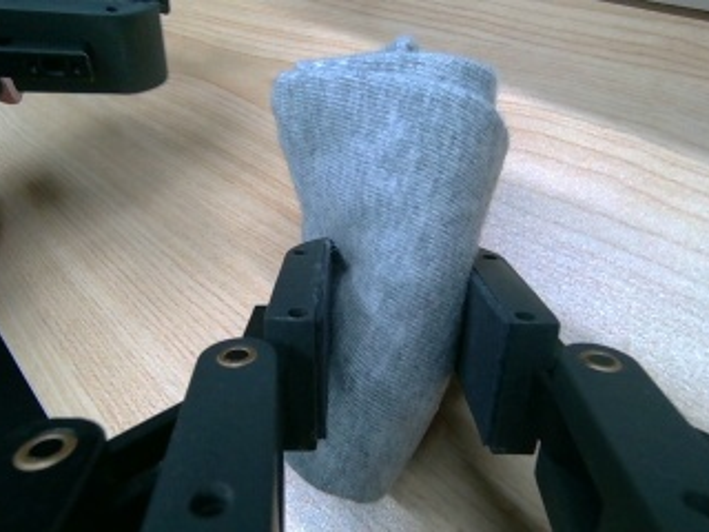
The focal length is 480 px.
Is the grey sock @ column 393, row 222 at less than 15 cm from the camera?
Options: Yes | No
Yes
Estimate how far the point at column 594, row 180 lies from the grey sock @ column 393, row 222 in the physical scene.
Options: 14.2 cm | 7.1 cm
7.1 cm
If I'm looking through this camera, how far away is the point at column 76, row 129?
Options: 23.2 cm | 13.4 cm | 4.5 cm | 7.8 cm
23.2 cm
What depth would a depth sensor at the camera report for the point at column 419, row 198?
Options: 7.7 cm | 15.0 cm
7.7 cm
